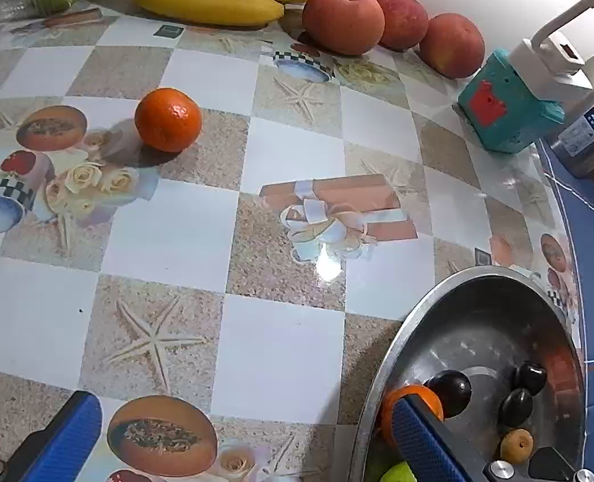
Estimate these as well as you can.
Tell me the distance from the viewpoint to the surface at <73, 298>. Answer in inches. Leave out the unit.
5.8
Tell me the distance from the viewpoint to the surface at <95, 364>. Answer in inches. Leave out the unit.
5.5
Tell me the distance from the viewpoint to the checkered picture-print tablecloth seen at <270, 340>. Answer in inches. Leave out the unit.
6.7
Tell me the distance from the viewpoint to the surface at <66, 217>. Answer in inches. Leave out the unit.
6.4
